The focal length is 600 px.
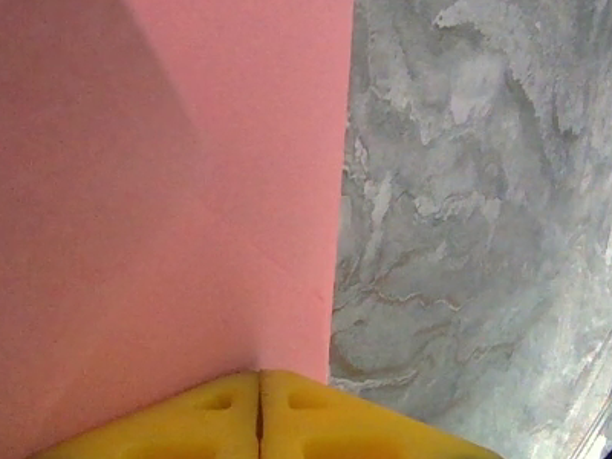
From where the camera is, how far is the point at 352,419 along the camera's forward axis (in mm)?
75

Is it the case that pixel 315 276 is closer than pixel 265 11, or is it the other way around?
pixel 265 11

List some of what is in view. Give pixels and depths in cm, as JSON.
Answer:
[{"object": "paper", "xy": [57, 162], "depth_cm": 5.3}]

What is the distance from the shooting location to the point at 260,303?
88 mm

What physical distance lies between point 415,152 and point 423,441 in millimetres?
59

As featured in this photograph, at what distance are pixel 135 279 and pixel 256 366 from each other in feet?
0.106

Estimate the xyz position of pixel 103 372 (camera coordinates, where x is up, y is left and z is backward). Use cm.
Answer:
(-1.6, 2.3, -6.8)

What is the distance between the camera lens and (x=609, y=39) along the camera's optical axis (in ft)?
0.647

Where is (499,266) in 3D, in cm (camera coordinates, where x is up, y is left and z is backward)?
(-1.1, -5.6, -18.2)

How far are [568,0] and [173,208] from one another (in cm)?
13.3

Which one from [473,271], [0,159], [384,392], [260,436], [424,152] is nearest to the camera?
[0,159]

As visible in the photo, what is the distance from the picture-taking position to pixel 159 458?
71 millimetres

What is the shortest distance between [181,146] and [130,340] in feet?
0.077

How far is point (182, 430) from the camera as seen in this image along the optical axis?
0.072 meters

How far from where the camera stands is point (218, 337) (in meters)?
0.082

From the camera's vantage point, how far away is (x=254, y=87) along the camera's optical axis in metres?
0.071

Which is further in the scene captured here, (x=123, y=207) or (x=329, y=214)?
(x=329, y=214)

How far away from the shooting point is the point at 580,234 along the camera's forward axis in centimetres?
25.7
